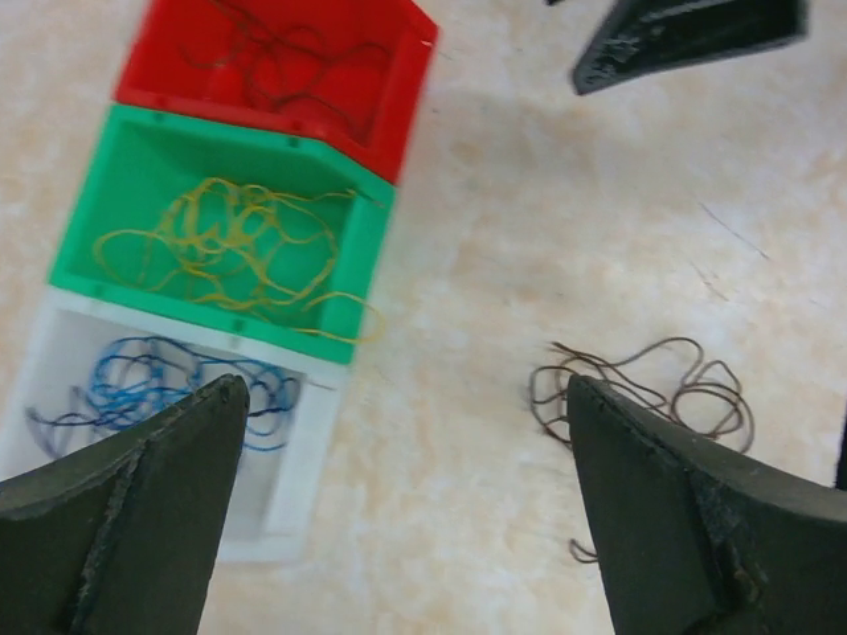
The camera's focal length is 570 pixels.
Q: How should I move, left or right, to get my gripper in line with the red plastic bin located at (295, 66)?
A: left
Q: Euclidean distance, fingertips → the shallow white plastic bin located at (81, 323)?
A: 10.9 in
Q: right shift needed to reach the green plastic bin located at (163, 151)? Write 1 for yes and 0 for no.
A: 0
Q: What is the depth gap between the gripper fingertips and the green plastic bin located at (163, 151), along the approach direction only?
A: 9.8 in
